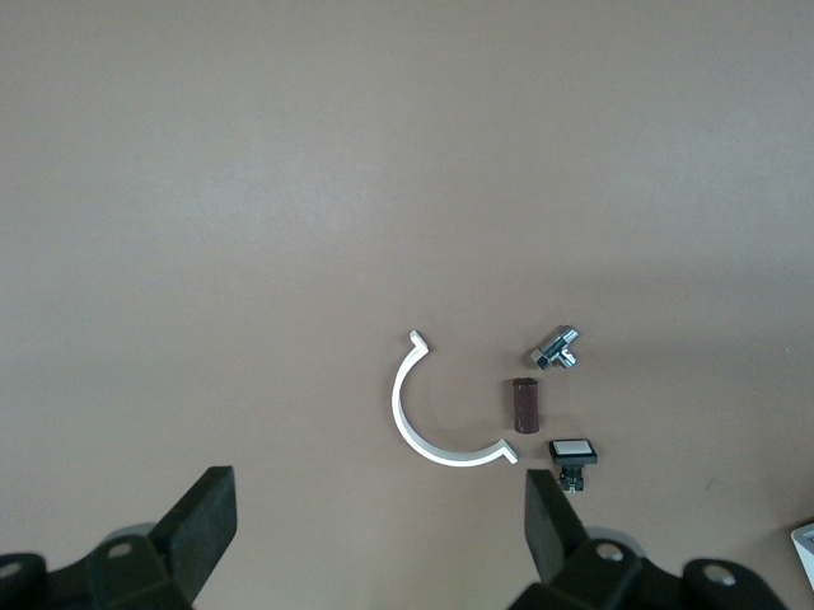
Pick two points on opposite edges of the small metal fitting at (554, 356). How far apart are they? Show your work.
True size ≈ 5.6 cm
Edge pixels: (542, 368), (578, 336)
Size in the image = √((578 − 542)² + (368 − 336)²) = 48 px
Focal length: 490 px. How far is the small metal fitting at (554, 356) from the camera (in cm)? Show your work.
Depth = focal length × true size / size in the image = 490 × 5.6 / 48 = 57.2 cm
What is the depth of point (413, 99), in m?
0.556
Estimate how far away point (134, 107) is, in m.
0.577
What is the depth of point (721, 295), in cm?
56.7
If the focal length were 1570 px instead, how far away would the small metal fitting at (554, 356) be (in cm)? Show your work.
Depth = focal length × true size / size in the image = 1570 × 5.6 / 48 = 183.2 cm
